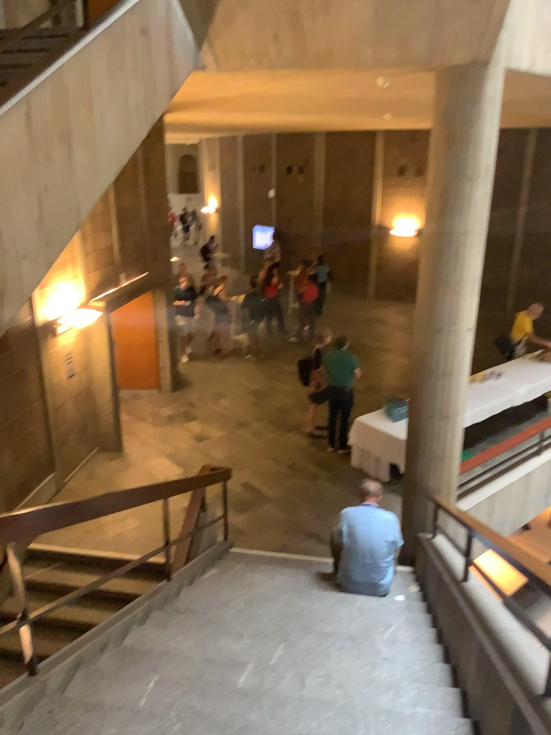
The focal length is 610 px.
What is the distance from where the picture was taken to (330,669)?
3.18 meters

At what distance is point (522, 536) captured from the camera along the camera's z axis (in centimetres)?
265

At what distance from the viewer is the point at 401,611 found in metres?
4.22

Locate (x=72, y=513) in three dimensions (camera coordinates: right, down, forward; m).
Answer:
(-0.91, 0.69, 2.73)

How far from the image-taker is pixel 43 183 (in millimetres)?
2812

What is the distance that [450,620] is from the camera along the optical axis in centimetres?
358

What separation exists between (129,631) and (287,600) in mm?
1304

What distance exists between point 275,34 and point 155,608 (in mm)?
4225

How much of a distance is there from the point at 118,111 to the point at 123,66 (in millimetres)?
273

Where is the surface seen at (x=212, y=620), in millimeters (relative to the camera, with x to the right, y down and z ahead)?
(-387, 1626, 3805)

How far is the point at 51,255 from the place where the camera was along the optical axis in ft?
9.68

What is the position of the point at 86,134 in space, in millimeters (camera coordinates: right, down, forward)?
(-981, -1169, 3176)

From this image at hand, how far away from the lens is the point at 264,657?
3.28m

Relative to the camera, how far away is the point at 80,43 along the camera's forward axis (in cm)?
308

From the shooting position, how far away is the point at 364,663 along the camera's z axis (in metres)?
3.29

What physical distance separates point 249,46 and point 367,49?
932 mm

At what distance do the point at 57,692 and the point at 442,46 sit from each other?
4.67 meters
